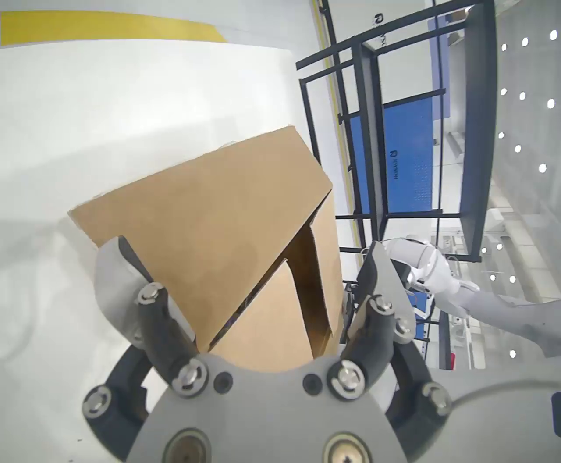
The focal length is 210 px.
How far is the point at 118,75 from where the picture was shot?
0.21 meters

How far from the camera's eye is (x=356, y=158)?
9.604ft

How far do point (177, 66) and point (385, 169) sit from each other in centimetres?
106.3

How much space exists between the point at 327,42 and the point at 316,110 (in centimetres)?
84.5

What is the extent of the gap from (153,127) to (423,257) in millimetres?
568

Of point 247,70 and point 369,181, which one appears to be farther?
point 369,181

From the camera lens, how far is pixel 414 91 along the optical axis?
7.064ft

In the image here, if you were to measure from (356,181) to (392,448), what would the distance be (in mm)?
3434

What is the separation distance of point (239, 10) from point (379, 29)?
1128mm

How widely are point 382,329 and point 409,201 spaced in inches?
131.70

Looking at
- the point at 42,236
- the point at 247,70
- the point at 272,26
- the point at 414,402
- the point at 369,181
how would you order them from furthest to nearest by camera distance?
1. the point at 272,26
2. the point at 369,181
3. the point at 247,70
4. the point at 42,236
5. the point at 414,402

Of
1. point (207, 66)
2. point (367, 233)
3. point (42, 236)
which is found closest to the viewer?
point (42, 236)

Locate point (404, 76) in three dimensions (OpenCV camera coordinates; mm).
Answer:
(1462, -1708, 2129)

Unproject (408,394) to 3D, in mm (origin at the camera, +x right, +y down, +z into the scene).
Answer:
(47, 54, 66)

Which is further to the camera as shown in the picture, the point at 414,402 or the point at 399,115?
the point at 399,115

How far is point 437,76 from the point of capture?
6.540 feet

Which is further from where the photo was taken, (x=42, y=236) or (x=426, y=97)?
(x=426, y=97)

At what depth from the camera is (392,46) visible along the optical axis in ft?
2.57

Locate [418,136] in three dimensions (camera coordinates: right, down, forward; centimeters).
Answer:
(175.1, -114.9, 236.0)

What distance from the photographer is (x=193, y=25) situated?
2.971 ft

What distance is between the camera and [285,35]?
5.264 feet

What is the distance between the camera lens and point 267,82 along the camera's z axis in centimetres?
44.5

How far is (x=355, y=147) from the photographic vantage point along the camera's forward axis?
9.329 ft
